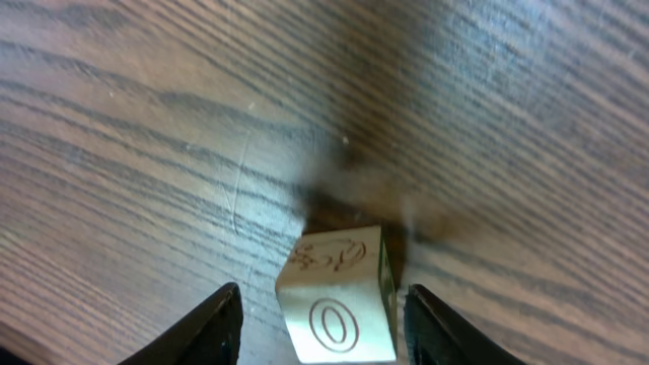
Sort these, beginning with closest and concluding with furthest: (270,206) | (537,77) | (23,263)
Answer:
(537,77), (270,206), (23,263)

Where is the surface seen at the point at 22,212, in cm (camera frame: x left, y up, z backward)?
(13.3, -1.4, -14.5)

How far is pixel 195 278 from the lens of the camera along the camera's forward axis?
138mm

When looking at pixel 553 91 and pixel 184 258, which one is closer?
pixel 553 91

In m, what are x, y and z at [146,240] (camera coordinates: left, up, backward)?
(0.073, -0.025, -0.137)

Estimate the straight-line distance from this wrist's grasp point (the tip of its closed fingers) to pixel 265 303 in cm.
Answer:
4.9

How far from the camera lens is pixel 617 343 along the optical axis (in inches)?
4.35

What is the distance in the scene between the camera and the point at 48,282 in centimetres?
15.9

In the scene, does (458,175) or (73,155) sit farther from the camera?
(73,155)

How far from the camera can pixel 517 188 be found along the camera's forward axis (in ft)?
0.325

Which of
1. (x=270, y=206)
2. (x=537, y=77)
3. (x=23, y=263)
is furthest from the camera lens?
(x=23, y=263)

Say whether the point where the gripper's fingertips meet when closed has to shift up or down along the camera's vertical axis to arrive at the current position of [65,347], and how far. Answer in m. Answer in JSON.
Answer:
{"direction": "down", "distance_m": 0.054}

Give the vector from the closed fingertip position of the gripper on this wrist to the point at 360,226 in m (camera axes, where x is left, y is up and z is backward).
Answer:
(-0.014, 0.019, -0.020)

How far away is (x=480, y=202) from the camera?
0.103m

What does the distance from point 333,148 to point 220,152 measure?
1.58 inches

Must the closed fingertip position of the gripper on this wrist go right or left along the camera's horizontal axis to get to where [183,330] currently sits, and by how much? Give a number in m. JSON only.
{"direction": "left", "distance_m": 0.028}

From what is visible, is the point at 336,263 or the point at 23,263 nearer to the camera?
the point at 336,263

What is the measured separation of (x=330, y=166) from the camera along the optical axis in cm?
10.9

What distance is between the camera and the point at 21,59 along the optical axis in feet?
0.387

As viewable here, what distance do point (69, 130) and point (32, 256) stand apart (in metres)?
0.074

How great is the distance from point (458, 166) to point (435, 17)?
43 mm

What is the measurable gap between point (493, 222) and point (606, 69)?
1.99 inches

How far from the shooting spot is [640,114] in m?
0.086

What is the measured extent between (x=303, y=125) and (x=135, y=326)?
132 mm

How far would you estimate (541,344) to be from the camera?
0.116 metres

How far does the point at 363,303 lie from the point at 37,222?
15.2cm

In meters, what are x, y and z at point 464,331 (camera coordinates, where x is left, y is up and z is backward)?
(-0.029, -0.030, -0.065)
